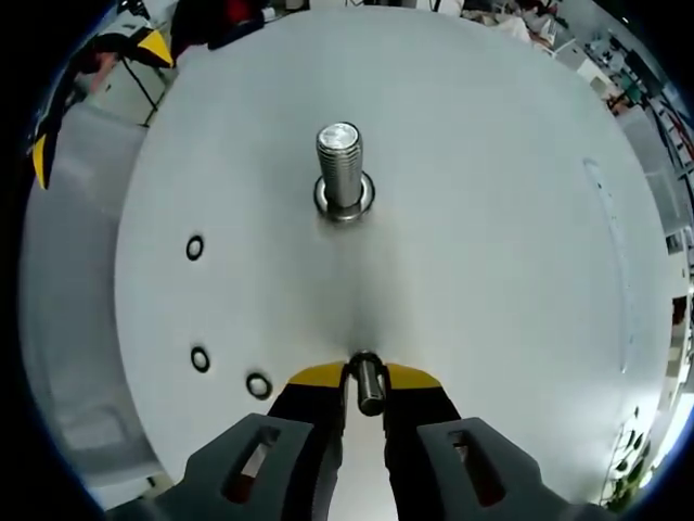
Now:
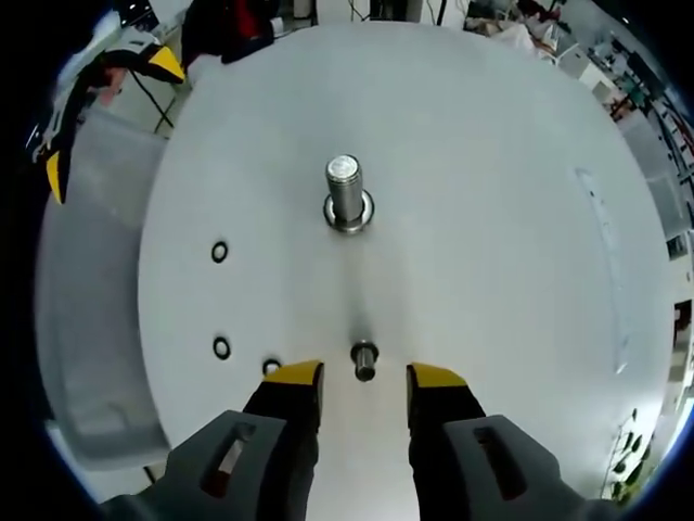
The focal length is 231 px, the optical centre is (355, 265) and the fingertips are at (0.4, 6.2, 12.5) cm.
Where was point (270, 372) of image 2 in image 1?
[255, 387]
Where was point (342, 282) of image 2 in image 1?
[336, 282]
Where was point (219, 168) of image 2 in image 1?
[199, 154]
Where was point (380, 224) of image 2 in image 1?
[381, 211]
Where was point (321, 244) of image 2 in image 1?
[311, 237]
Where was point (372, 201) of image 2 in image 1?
[372, 185]
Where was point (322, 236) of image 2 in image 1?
[313, 227]
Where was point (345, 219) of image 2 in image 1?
[340, 206]
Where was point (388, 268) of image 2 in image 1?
[391, 264]
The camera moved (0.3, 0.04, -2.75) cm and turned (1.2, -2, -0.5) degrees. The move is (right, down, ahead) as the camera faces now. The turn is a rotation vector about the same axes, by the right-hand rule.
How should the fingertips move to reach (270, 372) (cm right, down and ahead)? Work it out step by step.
Match in image 1: (255, 387)
Lens distortion: too large to triangulate
Estimated depth ≈ 15.1 cm
Right of the camera ≈ -6.3 cm
Down from the camera ≈ 8.0 cm
From the fingertips = (right, down, depth) - fingertips = (-6.3, 8.0, 15.1) - (0.4, 6.2, 12.5) = (-6.7, 1.8, 2.6) cm
Would closing now pinch that exact spot? no
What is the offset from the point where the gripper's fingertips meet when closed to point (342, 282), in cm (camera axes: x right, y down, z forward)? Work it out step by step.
Match in image 1: (336, 282)
Lens distortion: small
Without the rotation = (336, 282) rotated by (-1.2, 2, 0.5) degrees = (344, 287)
Disparity in y = 287 - 282 = 5 px, too small to triangulate
Estimated depth ≈ 16.4 cm
Right of the camera = (x - centre x) * depth / focal length = (342 - 355) * 16.4 / 231 = -0.9 cm
Down from the camera = (y - centre y) * depth / focal length = (282 - 265) * 16.4 / 231 = 1.2 cm
From the fingertips = (right, down, depth) - fingertips = (-0.9, 1.2, 16.4) - (0.4, 6.2, 12.5) = (-1.3, -5.0, 3.9) cm
Would closing now pinch that exact spot? no
